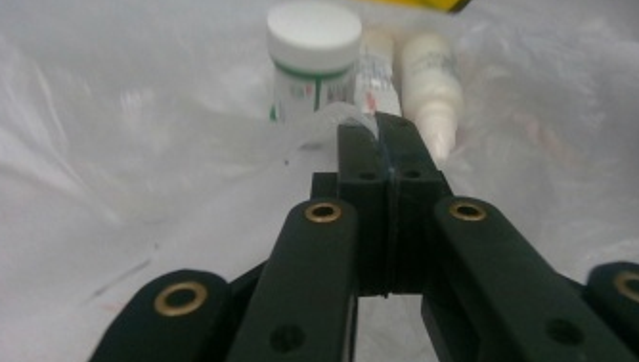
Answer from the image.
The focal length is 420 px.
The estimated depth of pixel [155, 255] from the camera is 6 in.
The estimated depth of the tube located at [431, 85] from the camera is 9 in.
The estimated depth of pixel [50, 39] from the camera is 10 in.
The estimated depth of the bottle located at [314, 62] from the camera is 8 in.
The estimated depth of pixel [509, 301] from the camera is 2 in.
